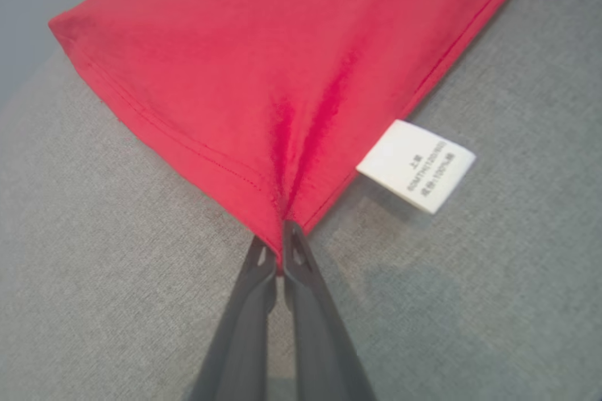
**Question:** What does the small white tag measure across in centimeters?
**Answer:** 3.2

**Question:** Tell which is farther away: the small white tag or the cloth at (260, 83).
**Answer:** cloth

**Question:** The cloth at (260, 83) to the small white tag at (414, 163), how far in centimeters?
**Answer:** 9.5

